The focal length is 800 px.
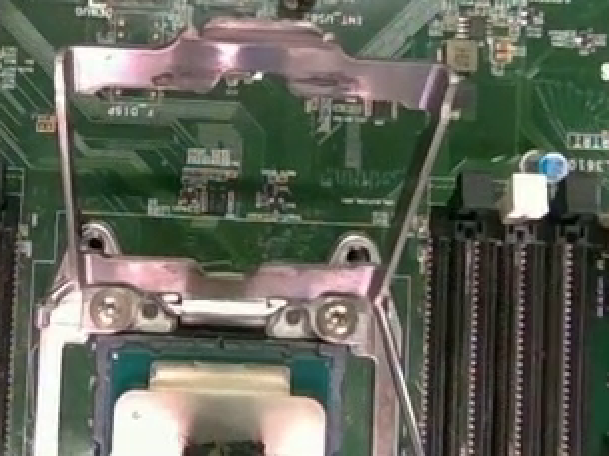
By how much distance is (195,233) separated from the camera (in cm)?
17.0

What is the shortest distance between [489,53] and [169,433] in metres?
0.11

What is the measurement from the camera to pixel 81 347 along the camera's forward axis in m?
0.17

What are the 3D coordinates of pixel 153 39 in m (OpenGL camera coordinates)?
(-0.033, 0.041, -0.167)

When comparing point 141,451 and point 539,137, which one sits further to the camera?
point 539,137

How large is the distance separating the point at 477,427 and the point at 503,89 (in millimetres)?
73

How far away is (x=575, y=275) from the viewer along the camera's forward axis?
17.8cm

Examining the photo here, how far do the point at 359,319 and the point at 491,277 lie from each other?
1.16 inches

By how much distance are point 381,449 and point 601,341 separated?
5.0cm

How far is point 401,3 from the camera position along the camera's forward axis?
176 millimetres

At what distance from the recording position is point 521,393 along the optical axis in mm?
179

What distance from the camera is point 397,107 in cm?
17.6

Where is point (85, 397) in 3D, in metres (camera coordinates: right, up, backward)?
(-0.046, -0.036, -0.166)

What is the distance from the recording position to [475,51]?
178mm

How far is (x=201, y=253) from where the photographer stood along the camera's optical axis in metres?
0.17

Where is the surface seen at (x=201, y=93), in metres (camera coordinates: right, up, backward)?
(-0.022, 0.029, -0.168)

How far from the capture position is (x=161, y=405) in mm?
162

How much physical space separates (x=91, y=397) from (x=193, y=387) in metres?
0.02
